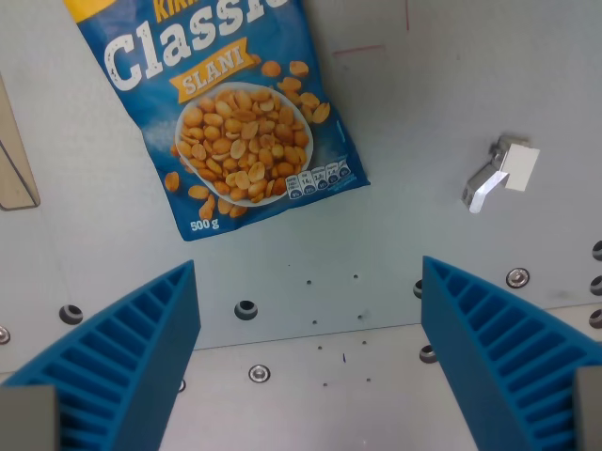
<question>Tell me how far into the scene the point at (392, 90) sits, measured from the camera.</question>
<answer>15.0 in</answer>
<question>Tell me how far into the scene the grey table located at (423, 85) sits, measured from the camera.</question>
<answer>14.9 in</answer>
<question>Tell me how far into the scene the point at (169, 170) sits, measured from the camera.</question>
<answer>15.2 in</answer>
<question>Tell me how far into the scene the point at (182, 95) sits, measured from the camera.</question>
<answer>13.8 in</answer>
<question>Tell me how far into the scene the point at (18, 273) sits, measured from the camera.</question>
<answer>17.3 in</answer>
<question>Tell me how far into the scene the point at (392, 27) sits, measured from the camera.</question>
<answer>14.4 in</answer>
